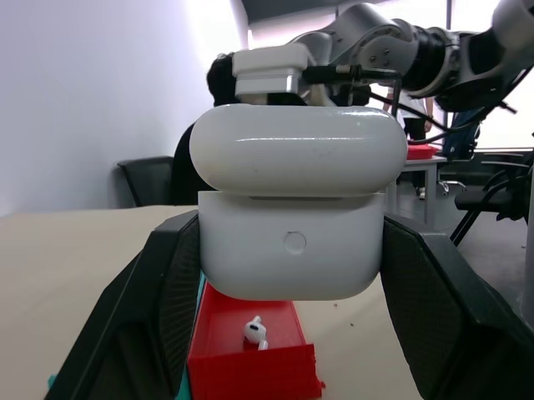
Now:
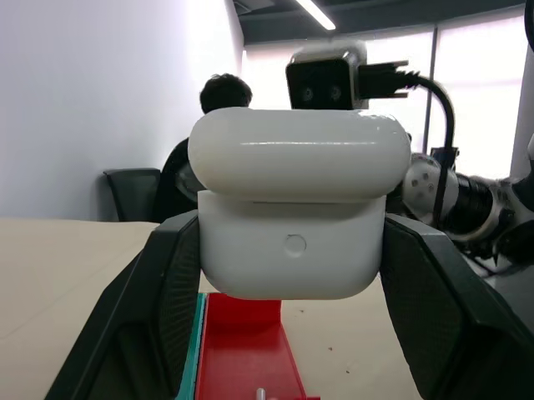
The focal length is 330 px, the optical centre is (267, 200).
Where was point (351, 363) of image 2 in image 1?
[355, 317]
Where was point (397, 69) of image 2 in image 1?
moved
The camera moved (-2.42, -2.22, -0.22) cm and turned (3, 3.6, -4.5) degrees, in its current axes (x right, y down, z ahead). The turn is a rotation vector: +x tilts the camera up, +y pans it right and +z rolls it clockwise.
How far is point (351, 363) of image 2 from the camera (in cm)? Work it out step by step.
Match in image 1: (355, 317)
Lens distortion: small
With the camera's turn undone = (355, 317) rotated by (-3, -3.6, 4.5) degrees = (325, 341)
Disparity in x = 325 - 351 = -26 px
Pixels from centre = 325 - 267 = 58 px
Depth = (focal length * move right - pixels from centre * move ahead) / disparity = (330 * (-2.42) - 58 * (-0.22)) / (-26) = (-798.6 - (-12.76)) / (-26) = -785.84 / (-26) = 30.2 cm
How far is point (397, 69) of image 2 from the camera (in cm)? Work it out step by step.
Match in image 1: it moved, so can't triangulate
Depth by eye ≈ 18.6 cm
